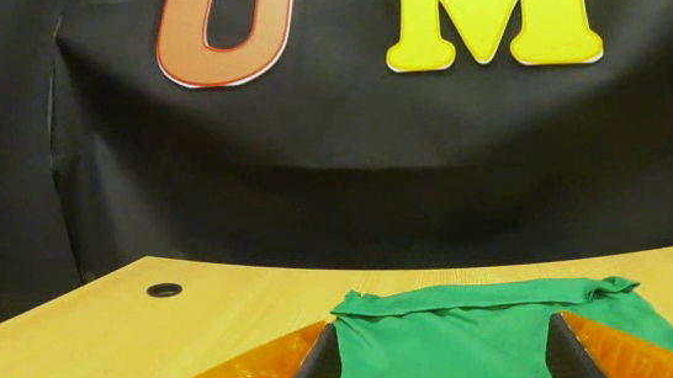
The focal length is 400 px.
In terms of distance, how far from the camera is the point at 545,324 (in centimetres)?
33.6

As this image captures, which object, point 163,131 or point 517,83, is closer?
point 517,83

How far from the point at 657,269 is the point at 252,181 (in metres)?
0.608

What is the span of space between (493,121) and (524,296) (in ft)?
0.879

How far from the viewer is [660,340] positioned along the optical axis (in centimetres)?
24.7

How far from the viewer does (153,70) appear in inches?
23.96

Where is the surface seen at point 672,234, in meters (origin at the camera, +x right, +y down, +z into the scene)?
(0.516, 0.102, 0.453)

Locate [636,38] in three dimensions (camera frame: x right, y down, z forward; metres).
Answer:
(0.414, -0.241, 0.399)

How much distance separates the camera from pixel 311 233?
2.000 feet

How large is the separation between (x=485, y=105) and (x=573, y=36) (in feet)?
0.588

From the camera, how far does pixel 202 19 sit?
0.590 metres

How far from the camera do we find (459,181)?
1.737 ft

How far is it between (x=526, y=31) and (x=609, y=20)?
131 mm

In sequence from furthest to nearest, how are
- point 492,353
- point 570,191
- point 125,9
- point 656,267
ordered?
1. point 125,9
2. point 570,191
3. point 656,267
4. point 492,353

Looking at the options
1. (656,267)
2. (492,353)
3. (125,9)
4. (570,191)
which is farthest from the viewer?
(125,9)

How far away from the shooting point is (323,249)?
24.06 inches

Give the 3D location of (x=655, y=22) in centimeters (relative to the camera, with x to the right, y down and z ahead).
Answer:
(44.5, -27.1, 38.0)

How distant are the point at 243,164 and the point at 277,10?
27.7cm

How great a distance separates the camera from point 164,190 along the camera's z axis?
65.9 centimetres

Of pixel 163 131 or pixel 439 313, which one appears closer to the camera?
pixel 439 313

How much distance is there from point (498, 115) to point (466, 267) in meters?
0.263

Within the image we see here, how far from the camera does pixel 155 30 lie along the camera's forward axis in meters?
0.609

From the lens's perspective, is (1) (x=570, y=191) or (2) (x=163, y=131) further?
(2) (x=163, y=131)
